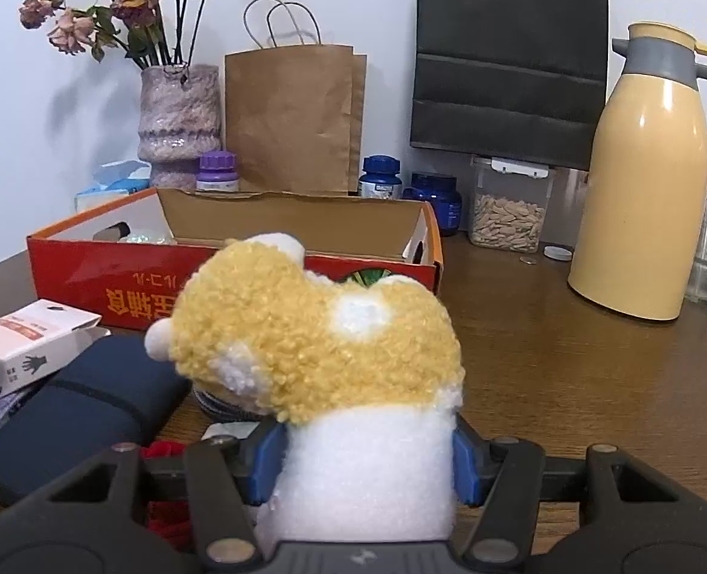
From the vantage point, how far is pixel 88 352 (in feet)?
0.755

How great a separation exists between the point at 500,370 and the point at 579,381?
6.0 centimetres

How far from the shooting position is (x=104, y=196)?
602mm

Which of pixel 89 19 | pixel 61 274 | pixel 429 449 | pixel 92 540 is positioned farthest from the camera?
pixel 89 19

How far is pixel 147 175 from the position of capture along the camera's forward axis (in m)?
0.698

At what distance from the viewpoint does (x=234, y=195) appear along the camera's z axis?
0.498 m

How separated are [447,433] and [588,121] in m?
0.536

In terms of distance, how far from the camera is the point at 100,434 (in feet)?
0.561

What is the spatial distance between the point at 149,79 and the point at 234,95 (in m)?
0.136

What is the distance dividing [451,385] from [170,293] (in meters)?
0.230

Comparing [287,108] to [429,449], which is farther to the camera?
[287,108]

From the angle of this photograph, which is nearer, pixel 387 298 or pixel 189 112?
pixel 387 298

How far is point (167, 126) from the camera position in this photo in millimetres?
583

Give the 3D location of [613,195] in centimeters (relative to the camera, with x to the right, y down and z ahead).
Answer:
(25.8, -9.5, 38.7)

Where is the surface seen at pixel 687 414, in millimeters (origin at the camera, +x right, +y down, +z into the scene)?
(235, 86, 241)

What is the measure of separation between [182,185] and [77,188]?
1.145ft

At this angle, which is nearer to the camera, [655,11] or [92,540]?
[92,540]

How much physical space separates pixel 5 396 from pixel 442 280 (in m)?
0.400

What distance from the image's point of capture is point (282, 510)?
0.339ft

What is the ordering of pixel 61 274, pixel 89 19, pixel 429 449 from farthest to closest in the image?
pixel 89 19 > pixel 61 274 > pixel 429 449

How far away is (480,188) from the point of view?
1.862 feet

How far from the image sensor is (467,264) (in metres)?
0.518

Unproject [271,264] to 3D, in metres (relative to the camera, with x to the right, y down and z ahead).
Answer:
(-0.025, -0.007, 0.137)
